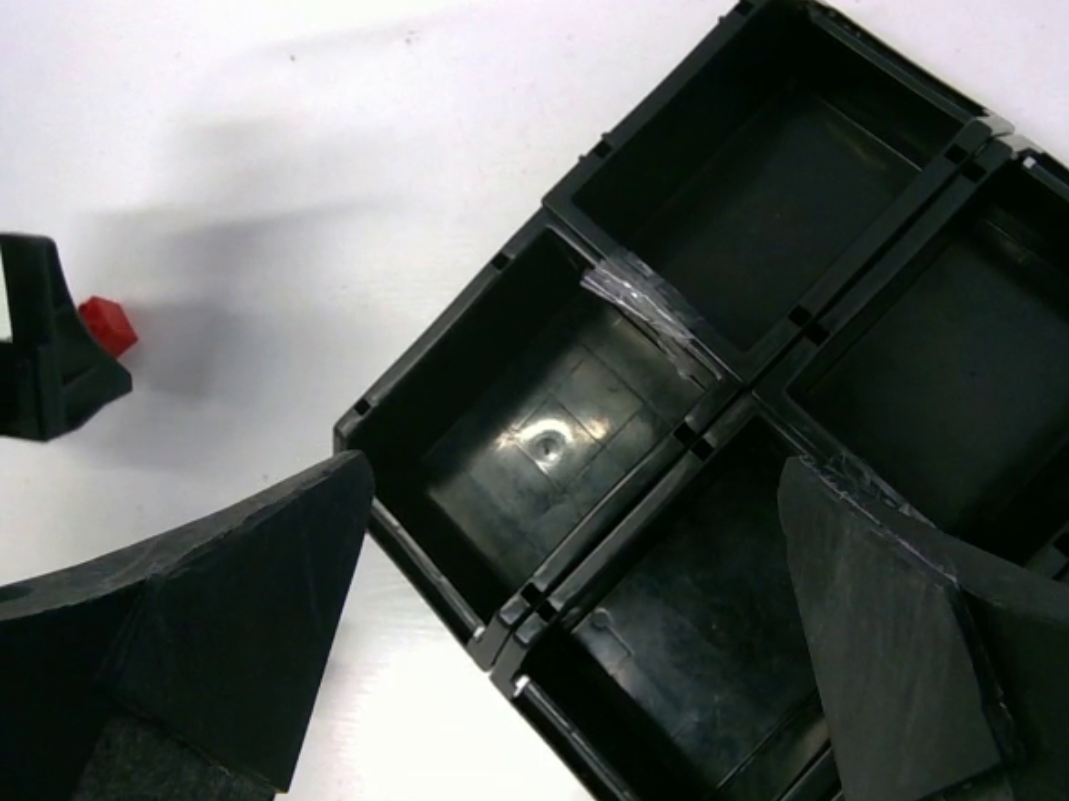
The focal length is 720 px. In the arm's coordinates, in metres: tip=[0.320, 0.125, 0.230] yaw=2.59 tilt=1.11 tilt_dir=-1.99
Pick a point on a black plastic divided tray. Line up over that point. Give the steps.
Black plastic divided tray: at (447, 324)
Spot straight below the gripper: (675, 507)
Error right in the picture: about -0.097 m
Error up in the picture: about 0.079 m
Picture right, in the arm's axes = (cos(yaw), sin(yaw)) = (cos(2.59), sin(2.59)) = (-0.852, 0.524)
Picture up, in the arm's axes = (-sin(yaw), cos(yaw)) = (-0.524, -0.852)
Move = error right * picture right + error up * picture up = -0.097 * (-0.852, 0.524) + 0.079 * (-0.524, -0.852) = (0.041, -0.118) m
Target = tip + move = (0.320, 0.125) + (0.041, -0.118) = (0.361, 0.007) m
Length of the move = sqrt(0.041^2 + (-0.118)^2) = 0.125 m
Lined up before moving (within 0.02 m)? 0.125 >= 0.02, so no
